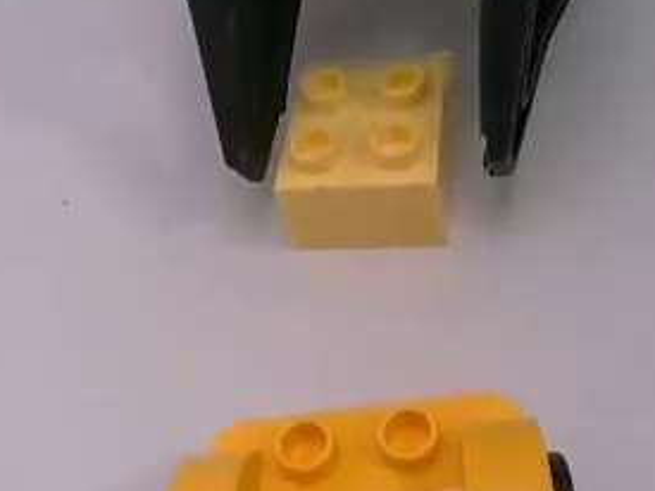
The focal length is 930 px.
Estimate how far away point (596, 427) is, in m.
0.163
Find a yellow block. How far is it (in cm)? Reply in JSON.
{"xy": [360, 168], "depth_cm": 18.1}
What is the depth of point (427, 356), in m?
0.178
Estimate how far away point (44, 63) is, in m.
0.255
